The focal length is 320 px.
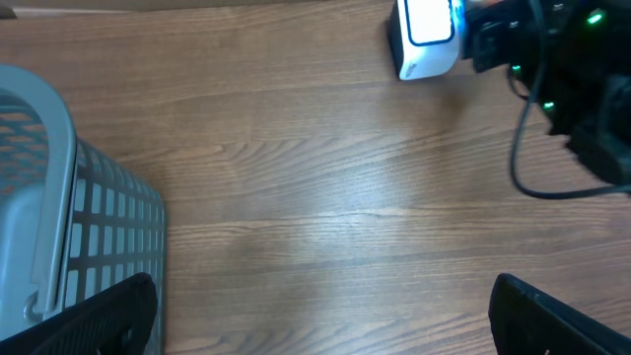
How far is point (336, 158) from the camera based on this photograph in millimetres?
514

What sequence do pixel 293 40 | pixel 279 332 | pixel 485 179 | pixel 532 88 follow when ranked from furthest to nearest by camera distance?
pixel 293 40 → pixel 485 179 → pixel 279 332 → pixel 532 88

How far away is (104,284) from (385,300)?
357 millimetres

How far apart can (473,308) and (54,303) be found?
0.496 meters

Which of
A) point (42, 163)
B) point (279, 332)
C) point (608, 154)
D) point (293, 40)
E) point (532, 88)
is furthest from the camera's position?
point (293, 40)

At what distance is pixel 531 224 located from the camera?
499 millimetres

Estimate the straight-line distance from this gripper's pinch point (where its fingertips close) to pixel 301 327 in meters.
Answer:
0.411

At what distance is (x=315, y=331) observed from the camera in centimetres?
46.2

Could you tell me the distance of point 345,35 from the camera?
557 millimetres

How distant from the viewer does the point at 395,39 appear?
0.517 metres

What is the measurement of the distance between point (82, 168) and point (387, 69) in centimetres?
46.0

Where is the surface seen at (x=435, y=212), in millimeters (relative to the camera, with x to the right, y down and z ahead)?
(185, 54, 499)

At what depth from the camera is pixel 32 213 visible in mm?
459

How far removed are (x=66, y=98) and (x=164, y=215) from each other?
0.276m

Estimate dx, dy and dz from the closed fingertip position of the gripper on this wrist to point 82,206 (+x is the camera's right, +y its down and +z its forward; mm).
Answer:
(-189, -11, 162)

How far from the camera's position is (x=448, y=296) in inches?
18.71

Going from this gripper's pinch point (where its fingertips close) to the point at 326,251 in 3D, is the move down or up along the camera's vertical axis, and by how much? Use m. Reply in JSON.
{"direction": "down", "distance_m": 0.078}

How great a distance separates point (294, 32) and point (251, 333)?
0.492 meters

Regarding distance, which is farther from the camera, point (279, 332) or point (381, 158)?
point (381, 158)

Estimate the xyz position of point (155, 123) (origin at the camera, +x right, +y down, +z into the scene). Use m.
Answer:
(-0.263, -0.089, 0.519)

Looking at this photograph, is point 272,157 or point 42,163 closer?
point 42,163

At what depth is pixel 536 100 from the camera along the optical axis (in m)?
0.309

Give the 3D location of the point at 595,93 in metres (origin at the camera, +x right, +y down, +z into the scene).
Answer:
(0.226, -0.069, 0.257)

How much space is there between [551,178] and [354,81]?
1.174 ft

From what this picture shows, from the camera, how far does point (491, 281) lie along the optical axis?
0.480 m

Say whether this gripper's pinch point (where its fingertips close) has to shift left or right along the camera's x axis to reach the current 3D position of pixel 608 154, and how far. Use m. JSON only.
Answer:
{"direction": "right", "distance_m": 0.231}

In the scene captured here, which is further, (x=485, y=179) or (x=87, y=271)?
(x=485, y=179)
